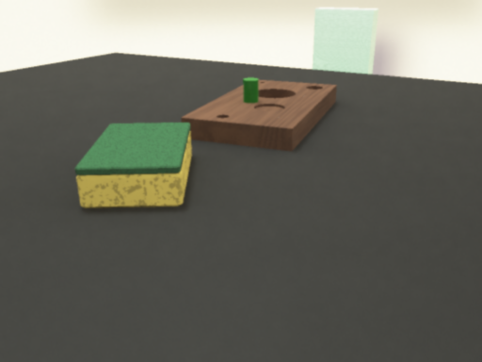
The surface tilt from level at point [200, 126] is 90°.
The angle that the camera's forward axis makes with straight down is 67°.
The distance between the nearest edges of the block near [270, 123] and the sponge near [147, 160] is 4 centimetres.
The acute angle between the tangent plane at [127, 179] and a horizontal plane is 84°.
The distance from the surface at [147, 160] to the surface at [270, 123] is 16 centimetres.
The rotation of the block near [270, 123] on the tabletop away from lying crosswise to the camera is 69°.
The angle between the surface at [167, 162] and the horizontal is 2°.
